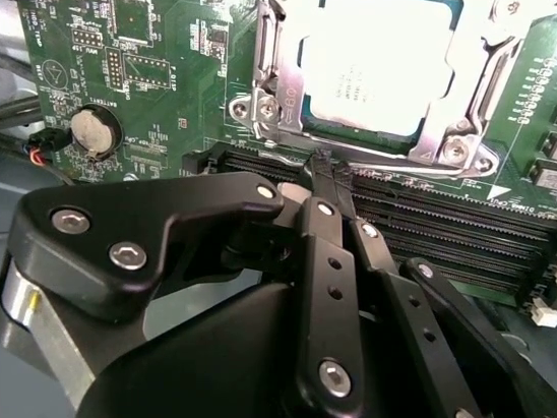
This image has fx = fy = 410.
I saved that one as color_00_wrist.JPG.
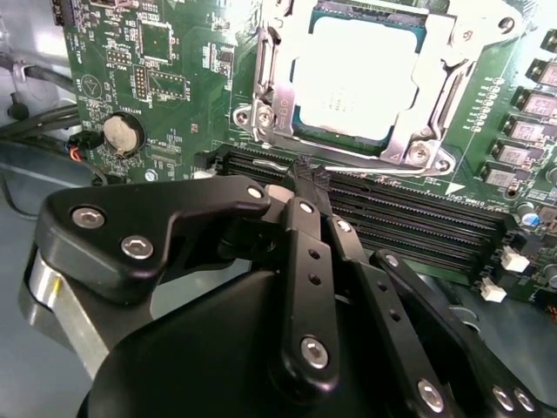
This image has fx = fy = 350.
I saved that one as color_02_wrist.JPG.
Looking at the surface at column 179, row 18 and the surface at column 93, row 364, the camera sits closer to the surface at column 93, row 364.
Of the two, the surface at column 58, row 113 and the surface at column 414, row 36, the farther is the surface at column 58, row 113.
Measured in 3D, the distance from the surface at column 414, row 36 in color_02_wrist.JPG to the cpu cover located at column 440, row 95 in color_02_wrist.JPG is 2.4 centimetres.
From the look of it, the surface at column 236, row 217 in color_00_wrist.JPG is 10.1 centimetres from the camera.
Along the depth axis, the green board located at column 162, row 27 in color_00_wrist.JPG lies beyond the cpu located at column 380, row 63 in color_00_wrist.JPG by 2.2 centimetres.
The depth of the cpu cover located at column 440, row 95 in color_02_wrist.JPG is 13.3 centimetres.
